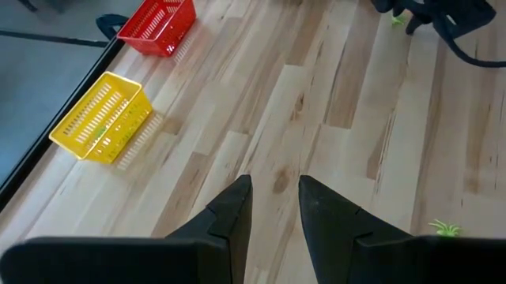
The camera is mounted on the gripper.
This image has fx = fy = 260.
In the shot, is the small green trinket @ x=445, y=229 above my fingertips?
no
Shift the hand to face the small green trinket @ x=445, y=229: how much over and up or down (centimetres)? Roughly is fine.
right by 19, then down by 12
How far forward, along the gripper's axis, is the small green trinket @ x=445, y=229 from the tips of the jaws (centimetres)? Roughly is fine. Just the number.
13
